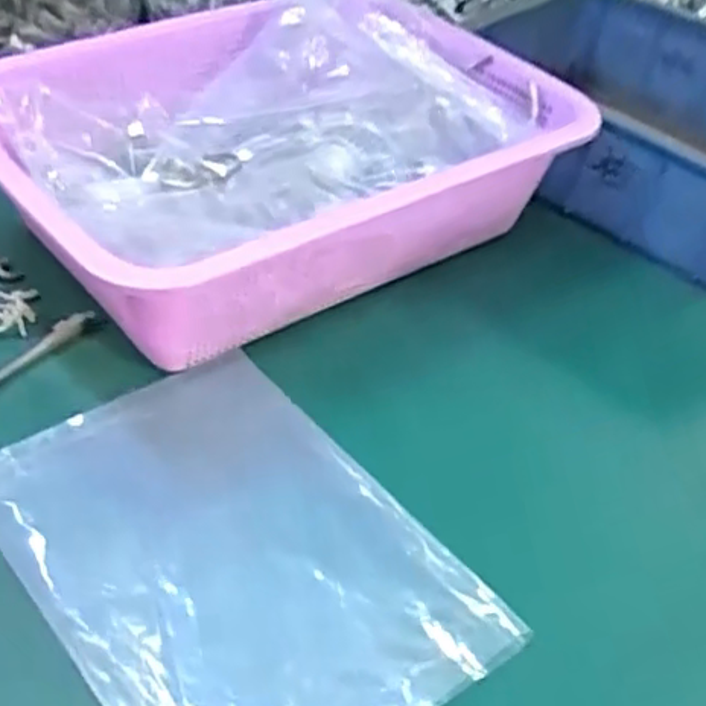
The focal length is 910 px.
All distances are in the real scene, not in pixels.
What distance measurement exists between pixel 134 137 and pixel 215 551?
10.40 inches

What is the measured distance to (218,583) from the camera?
1.142ft

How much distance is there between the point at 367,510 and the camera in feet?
1.247

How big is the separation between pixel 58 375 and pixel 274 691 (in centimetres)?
19.7

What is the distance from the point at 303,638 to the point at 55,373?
0.613 feet

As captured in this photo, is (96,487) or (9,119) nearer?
(96,487)

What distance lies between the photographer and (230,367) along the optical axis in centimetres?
44.2

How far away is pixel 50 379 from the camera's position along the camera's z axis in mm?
426

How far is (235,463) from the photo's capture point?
38.8 cm

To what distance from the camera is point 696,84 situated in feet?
2.151

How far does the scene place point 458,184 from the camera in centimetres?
44.0

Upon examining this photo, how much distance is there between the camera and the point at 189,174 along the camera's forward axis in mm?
505

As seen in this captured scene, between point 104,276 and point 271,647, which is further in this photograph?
point 104,276

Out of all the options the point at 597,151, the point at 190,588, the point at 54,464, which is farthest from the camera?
the point at 597,151

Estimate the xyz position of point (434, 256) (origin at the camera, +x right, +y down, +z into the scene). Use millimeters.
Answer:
(44, -52, 513)

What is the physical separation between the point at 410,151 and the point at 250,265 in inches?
6.24

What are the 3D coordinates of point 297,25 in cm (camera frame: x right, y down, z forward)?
(-3.3, -18.9, 54.5)

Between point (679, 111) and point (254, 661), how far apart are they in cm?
51.8

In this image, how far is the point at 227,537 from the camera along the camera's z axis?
364 millimetres

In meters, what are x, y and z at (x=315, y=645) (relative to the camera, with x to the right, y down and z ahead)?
(-0.014, 0.109, 0.329)

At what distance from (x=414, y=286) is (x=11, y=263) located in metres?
0.219

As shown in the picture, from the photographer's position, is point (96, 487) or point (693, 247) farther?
point (693, 247)

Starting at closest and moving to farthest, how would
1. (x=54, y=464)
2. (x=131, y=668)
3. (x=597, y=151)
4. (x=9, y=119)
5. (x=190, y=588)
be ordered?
1. (x=131, y=668)
2. (x=190, y=588)
3. (x=54, y=464)
4. (x=9, y=119)
5. (x=597, y=151)
